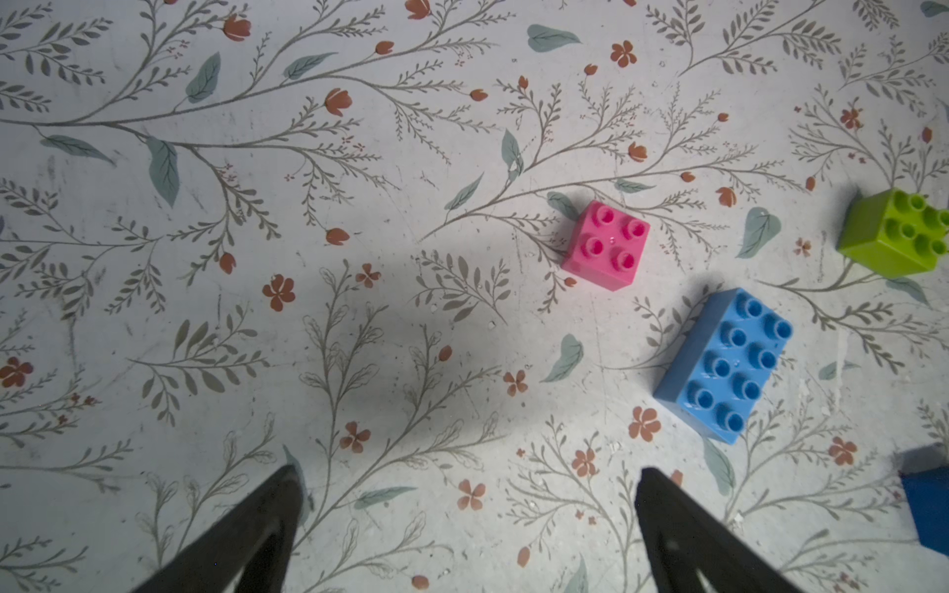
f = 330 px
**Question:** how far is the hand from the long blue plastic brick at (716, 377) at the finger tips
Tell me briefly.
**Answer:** Around 125 millimeters, I'd say.

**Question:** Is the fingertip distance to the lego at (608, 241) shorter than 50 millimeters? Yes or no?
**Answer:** No

